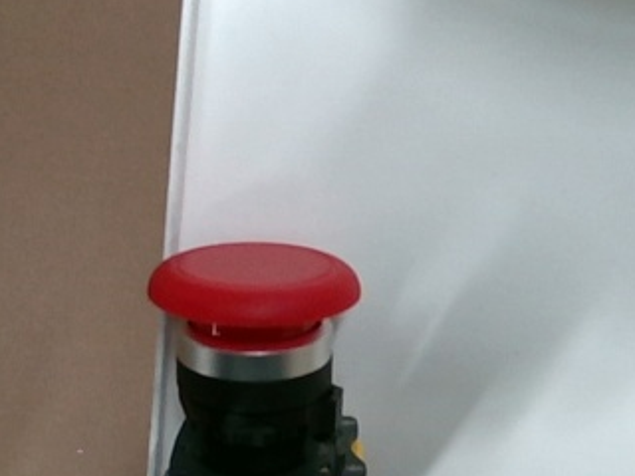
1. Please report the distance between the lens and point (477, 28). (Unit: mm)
206
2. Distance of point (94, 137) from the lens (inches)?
11.9
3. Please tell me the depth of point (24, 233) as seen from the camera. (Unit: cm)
31.0
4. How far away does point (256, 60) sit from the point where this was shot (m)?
0.205
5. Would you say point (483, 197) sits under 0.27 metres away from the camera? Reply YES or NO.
YES
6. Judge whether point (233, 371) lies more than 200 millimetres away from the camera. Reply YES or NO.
NO
